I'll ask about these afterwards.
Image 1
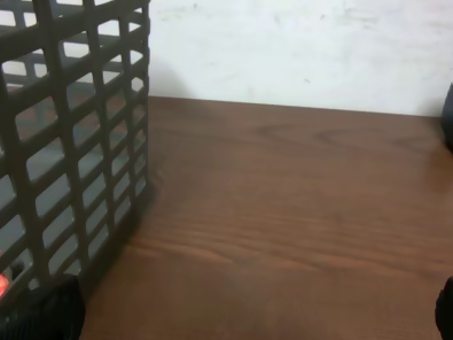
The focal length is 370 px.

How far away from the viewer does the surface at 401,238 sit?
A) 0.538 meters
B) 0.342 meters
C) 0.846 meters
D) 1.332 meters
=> B
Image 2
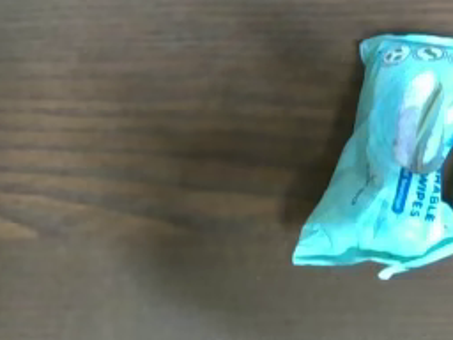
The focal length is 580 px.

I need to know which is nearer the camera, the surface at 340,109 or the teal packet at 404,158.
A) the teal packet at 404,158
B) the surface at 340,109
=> A
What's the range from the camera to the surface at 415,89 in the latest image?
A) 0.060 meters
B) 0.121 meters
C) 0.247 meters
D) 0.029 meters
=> C
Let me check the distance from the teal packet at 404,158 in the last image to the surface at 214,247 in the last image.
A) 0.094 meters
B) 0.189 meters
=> A
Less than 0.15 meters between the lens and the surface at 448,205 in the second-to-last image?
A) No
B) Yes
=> A
